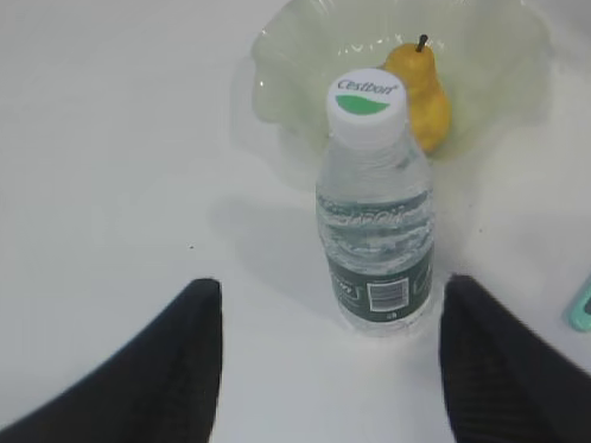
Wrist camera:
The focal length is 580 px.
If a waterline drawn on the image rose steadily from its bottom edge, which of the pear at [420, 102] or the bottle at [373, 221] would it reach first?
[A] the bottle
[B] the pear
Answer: A
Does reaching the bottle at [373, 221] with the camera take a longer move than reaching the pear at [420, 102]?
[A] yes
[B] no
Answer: B
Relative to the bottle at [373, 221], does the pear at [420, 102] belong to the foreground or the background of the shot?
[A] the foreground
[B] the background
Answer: B
